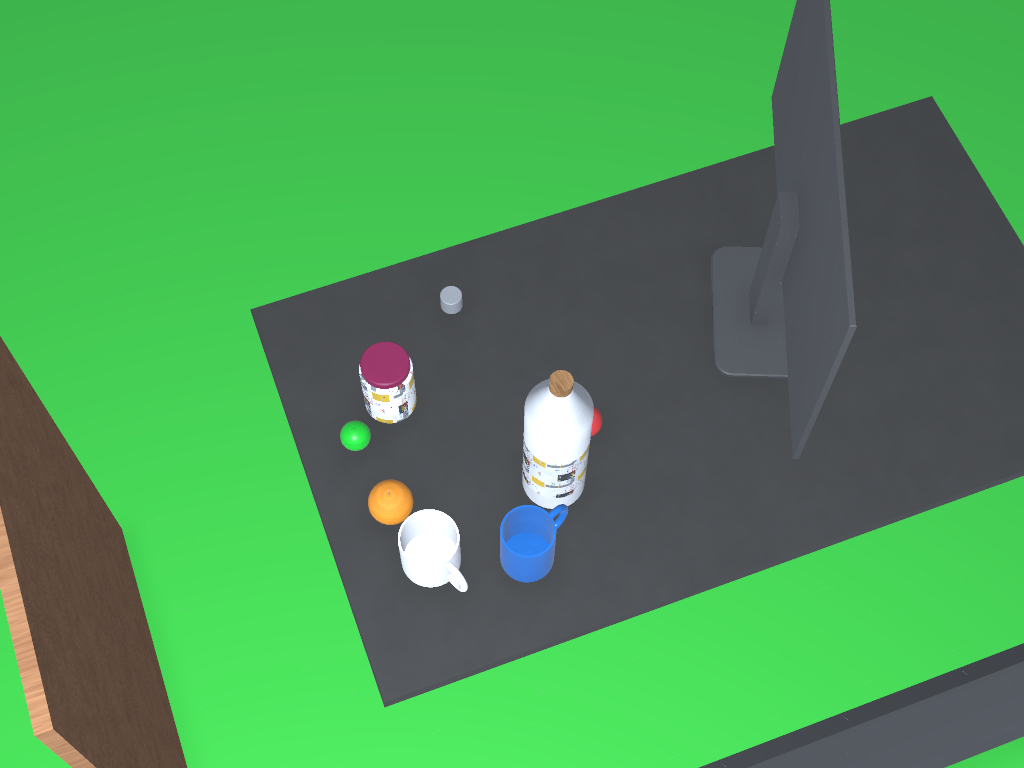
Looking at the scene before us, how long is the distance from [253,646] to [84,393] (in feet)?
2.014

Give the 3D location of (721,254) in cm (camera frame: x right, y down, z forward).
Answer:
(31.7, -19.6, 226.9)

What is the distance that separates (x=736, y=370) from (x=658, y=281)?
0.188 metres

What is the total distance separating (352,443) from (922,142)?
3.368ft

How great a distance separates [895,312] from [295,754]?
4.074ft

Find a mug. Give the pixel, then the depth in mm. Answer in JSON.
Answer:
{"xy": [529, 540], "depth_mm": 2068}

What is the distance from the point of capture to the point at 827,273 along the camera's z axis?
5.872ft

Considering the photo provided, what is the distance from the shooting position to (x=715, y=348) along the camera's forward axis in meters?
2.197

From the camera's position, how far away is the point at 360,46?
10.649 ft

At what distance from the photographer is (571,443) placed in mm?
1902

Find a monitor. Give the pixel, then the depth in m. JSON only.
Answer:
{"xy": [794, 241], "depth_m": 2.005}

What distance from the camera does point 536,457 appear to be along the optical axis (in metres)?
1.958

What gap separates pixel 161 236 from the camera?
3028 millimetres

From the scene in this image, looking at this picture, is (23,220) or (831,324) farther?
(23,220)

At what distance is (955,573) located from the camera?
2718 mm

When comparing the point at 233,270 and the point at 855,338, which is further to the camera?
the point at 233,270

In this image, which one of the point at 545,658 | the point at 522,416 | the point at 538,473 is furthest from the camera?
the point at 545,658

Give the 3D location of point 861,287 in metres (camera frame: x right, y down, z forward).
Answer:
(0.525, -0.145, 2.256)

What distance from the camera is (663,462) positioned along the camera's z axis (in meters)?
2.126
